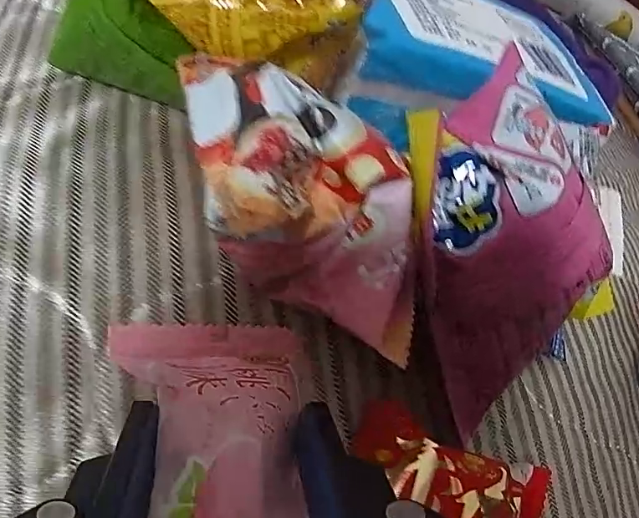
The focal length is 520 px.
<question>How far into the scene is the surface at (456, 178), counting from the camera? I need it in centimetres.</question>
<answer>13.4 centimetres</answer>
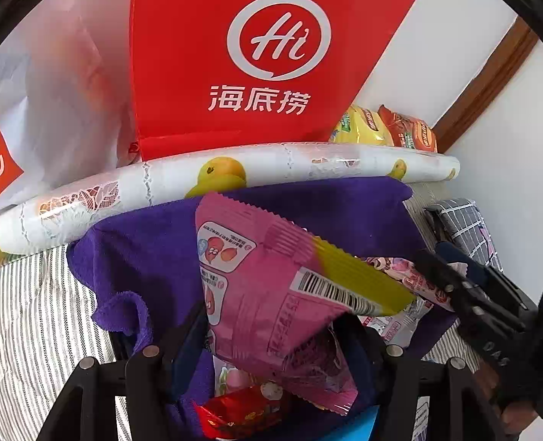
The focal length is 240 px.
<question>How far into the scene is the surface at (86, 216), counting from the camera? I need it in centimetres.</question>
<answer>13.8 centimetres</answer>
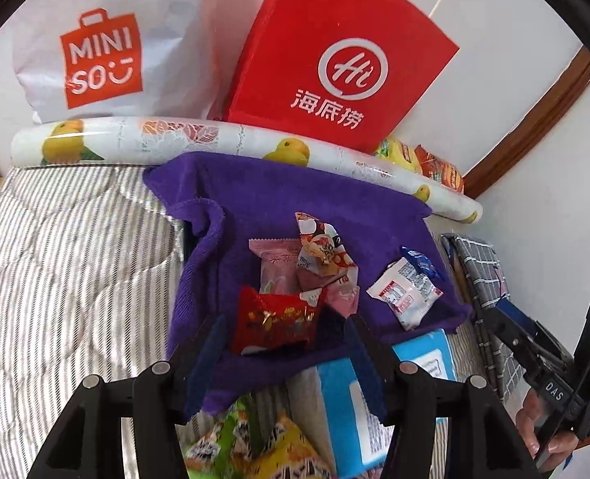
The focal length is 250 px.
<question>How far into the scene is the surface at (193, 434), counting from the camera? I need it in centimetres.</question>
<answer>12.8 centimetres</answer>
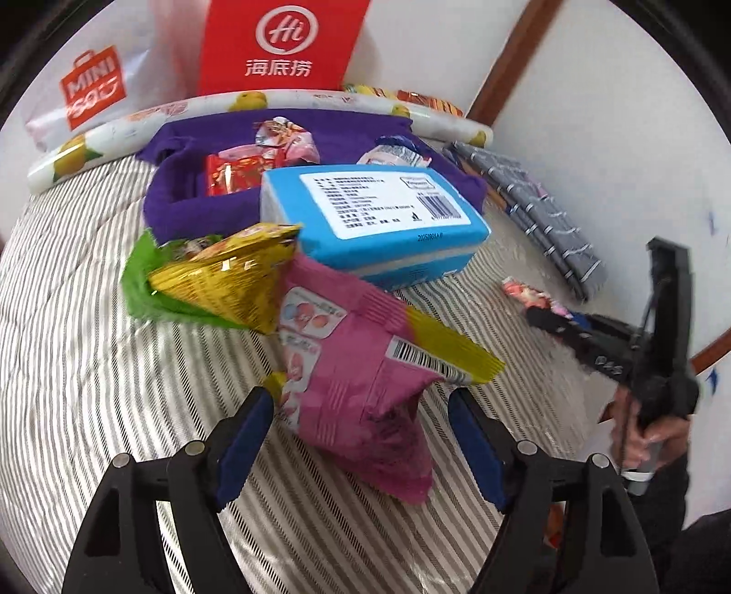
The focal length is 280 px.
<question>How far into the scene is the surface at (493, 127), counting from the camera? I need it in centimetres.</question>
<answer>59.3 centimetres</answer>
